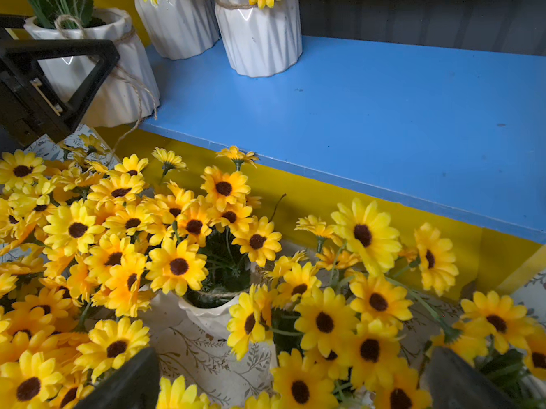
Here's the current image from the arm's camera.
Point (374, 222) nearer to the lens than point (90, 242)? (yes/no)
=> Yes
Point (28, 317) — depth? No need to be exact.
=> The camera is 21 cm from point (28, 317).
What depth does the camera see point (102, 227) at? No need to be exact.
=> The depth is 23 cm.
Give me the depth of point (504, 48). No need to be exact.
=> 41 cm.
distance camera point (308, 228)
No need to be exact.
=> Around 20 cm.
